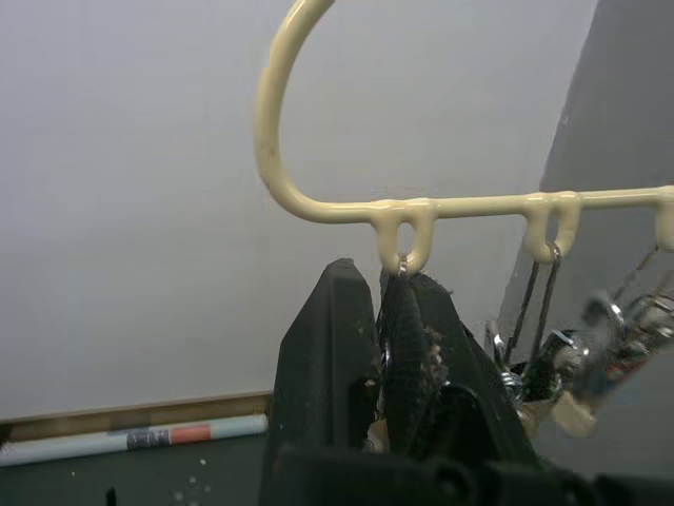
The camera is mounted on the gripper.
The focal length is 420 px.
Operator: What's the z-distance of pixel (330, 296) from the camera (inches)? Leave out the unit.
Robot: 3.0
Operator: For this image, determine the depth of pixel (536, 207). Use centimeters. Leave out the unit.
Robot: 10.0
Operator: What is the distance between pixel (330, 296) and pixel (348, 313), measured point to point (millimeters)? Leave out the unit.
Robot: 6
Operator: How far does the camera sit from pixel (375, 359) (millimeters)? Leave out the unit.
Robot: 66
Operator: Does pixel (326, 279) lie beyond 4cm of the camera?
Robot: yep
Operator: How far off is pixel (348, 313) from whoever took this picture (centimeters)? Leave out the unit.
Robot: 7.3
